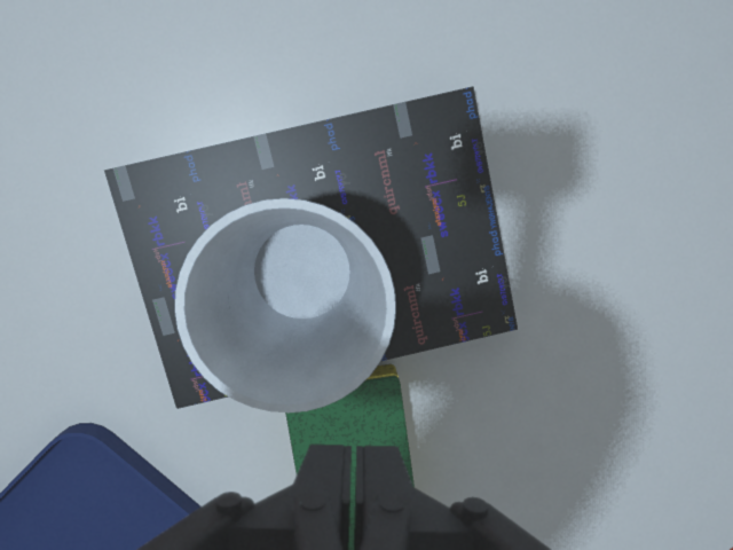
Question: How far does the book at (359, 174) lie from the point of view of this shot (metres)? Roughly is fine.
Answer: 0.27 m

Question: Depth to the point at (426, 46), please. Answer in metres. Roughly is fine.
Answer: 0.28 m

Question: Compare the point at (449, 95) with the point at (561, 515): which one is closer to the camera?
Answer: The point at (449, 95)

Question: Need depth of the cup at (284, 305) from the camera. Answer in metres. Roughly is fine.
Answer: 0.27 m

